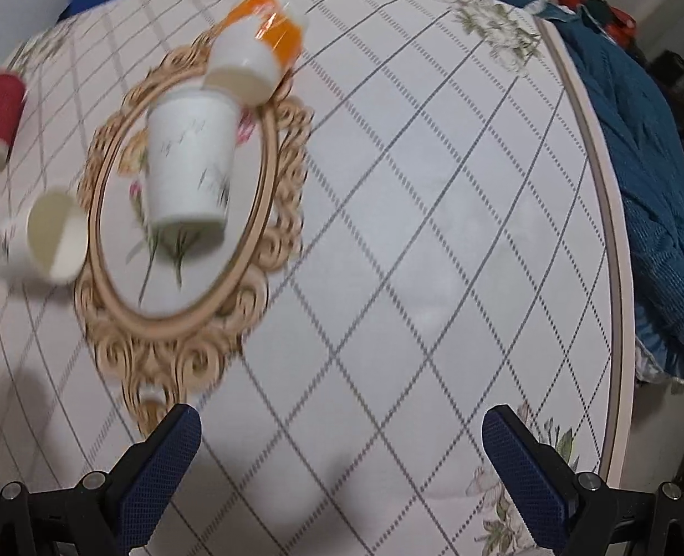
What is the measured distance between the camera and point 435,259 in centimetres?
24.9

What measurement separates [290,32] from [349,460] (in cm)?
32.7

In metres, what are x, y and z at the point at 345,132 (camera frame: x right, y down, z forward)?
(0.003, -0.119, 0.263)

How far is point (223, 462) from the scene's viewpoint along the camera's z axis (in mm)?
208

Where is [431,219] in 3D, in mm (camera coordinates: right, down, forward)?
(69, -46, 255)

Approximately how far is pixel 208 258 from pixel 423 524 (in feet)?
0.86

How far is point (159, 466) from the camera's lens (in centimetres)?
7.5

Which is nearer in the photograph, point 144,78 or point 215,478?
point 215,478

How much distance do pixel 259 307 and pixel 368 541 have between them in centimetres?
19.8

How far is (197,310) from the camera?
0.23 metres

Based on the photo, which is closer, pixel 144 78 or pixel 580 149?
pixel 144 78

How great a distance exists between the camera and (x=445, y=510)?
0.698ft

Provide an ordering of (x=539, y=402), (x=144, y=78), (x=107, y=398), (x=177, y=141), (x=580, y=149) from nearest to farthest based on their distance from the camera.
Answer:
(x=177, y=141) < (x=107, y=398) < (x=539, y=402) < (x=144, y=78) < (x=580, y=149)

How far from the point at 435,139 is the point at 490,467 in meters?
0.28

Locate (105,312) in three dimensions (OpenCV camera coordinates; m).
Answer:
(-0.185, 0.022, 0.220)

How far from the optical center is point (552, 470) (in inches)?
2.54

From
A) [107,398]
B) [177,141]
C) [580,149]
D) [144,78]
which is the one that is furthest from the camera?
[580,149]

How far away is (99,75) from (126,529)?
0.42 m

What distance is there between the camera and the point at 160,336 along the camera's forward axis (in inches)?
8.70

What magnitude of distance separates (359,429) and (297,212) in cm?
16.2

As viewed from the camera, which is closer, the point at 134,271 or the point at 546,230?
the point at 134,271

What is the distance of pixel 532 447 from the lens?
0.07 m

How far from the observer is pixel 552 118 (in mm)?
295
